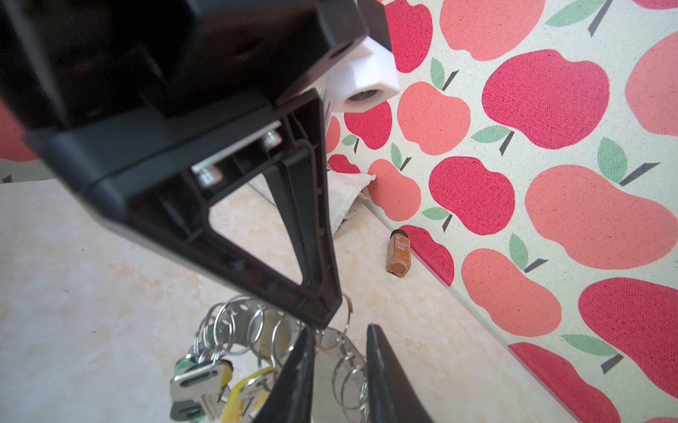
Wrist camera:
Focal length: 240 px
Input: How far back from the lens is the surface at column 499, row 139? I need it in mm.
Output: I'd say 480mm.
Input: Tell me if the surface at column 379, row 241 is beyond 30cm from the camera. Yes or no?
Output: yes
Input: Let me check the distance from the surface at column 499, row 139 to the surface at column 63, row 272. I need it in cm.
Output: 75.0cm
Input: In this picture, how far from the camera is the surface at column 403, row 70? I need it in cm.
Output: 59.4cm from the camera.
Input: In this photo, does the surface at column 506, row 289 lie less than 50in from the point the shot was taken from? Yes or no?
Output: yes
